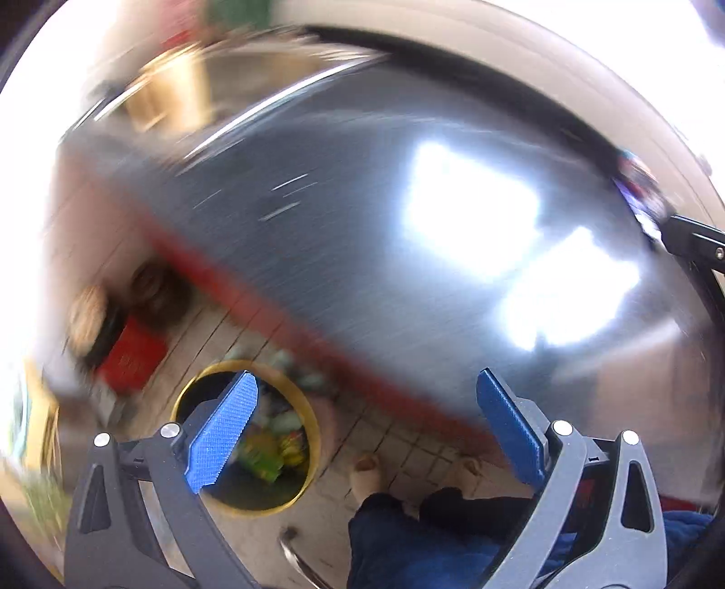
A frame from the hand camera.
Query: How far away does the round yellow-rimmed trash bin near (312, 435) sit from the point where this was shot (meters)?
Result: 0.360 metres
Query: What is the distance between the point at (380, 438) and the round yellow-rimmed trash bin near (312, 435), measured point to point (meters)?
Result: 0.527 metres
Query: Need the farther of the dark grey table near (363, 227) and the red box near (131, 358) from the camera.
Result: The red box
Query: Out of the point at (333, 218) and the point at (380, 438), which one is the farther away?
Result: The point at (380, 438)
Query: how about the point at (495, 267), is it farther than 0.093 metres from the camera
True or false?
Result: True
